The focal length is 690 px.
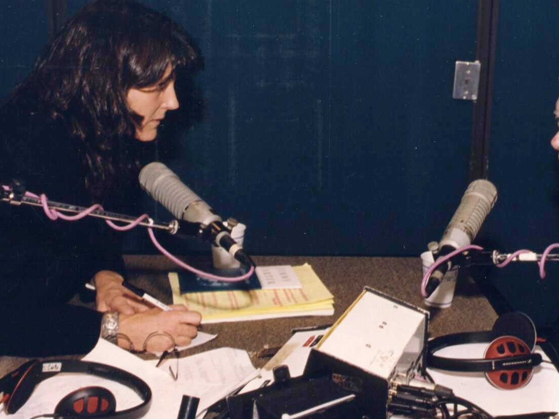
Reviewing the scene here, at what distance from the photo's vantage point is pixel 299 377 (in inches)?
41.9

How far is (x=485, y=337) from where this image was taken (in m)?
1.41

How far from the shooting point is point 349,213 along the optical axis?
9.41 ft

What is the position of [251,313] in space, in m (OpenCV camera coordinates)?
(-0.06, 0.24, 1.58)

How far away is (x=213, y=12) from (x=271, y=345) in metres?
1.61

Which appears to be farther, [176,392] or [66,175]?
[66,175]

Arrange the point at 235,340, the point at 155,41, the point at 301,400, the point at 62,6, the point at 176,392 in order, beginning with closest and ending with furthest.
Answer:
1. the point at 301,400
2. the point at 176,392
3. the point at 235,340
4. the point at 155,41
5. the point at 62,6

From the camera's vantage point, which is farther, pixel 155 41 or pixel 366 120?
pixel 366 120

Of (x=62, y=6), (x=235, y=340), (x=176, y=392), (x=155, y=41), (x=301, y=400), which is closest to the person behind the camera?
(x=301, y=400)

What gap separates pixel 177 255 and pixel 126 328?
24.6 inches

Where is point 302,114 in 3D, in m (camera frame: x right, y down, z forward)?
(0.09, -0.38, 2.75)

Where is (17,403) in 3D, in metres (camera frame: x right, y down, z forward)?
(-0.42, 0.31, 1.15)

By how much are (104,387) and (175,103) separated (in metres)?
0.90

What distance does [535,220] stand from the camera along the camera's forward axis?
2.80 meters

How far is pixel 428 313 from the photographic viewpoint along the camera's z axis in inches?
45.8

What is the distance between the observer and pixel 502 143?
2.74 meters

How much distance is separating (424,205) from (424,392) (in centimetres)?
183

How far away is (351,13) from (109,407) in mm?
1939

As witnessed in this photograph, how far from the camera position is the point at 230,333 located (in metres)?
1.49

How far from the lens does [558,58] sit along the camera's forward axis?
2648 millimetres

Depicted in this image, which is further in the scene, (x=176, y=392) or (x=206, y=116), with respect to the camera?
(x=206, y=116)

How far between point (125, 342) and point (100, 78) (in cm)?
68

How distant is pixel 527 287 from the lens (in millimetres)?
2900
